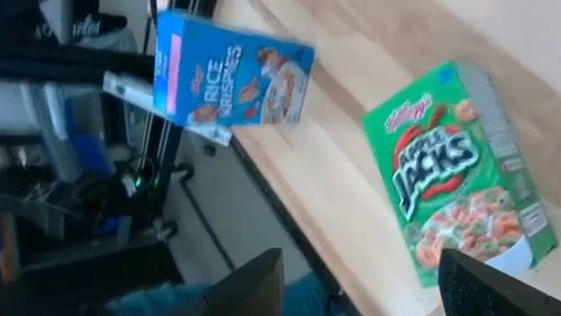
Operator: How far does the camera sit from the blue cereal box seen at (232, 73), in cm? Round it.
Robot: around 28 centimeters
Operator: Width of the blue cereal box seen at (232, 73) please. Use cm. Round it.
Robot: around 7 centimeters
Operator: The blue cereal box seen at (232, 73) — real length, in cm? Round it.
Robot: around 13 centimeters
